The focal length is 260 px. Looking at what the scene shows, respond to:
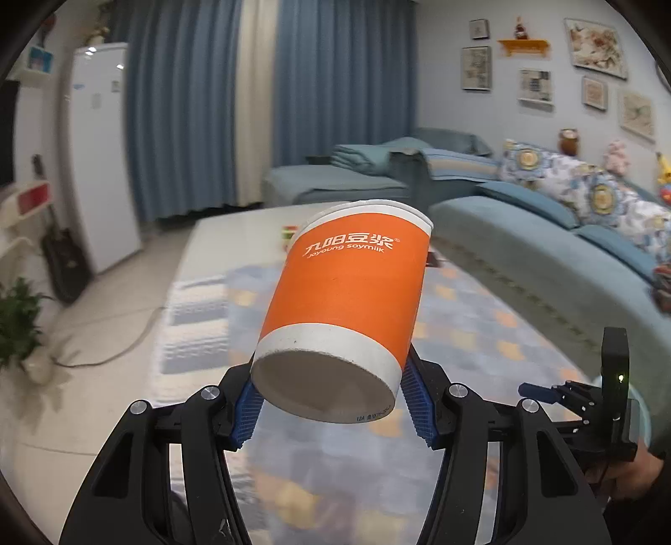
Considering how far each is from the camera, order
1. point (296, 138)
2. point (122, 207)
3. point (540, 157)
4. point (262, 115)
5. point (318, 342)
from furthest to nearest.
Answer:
1. point (296, 138)
2. point (262, 115)
3. point (122, 207)
4. point (540, 157)
5. point (318, 342)

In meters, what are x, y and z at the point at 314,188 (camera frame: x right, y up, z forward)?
(-0.108, 0.440, 1.222)

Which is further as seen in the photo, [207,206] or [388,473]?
[207,206]

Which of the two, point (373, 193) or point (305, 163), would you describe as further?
point (305, 163)

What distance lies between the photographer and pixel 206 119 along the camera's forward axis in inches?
62.27

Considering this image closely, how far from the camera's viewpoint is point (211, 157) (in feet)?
5.745

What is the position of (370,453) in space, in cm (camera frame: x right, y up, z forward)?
(3.9, -19.9, 24.1)

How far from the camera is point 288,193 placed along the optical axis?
1271 mm

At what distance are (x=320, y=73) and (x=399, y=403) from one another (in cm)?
243.6

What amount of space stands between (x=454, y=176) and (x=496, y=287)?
652 millimetres

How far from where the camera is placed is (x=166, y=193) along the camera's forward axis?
1.719m

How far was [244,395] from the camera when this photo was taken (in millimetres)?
77

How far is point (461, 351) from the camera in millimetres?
375

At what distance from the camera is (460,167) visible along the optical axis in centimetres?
125.2

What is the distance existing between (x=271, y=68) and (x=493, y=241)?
2.093 m

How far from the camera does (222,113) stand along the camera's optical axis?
5.268ft

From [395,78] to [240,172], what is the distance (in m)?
1.805

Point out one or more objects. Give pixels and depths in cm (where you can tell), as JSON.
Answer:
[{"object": "white refrigerator", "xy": [101, 151]}, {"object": "orange paper cup", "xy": [348, 294], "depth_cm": 8.0}, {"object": "teal sofa", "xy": [558, 260]}]
